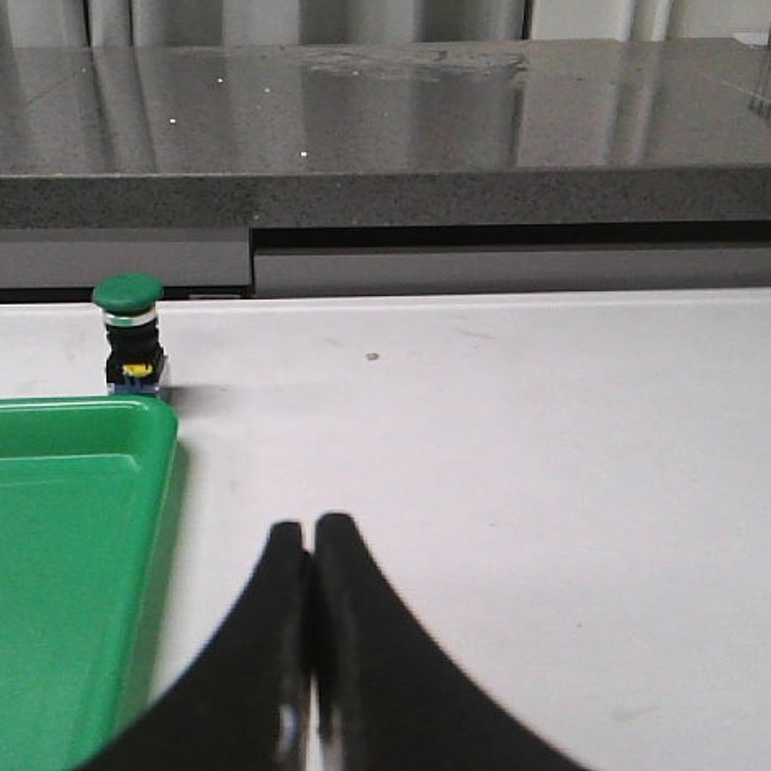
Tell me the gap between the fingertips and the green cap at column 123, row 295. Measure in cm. 33.5 cm
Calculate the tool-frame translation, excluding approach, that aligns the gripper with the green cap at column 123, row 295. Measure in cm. left: 10.3 cm, down: 4.8 cm
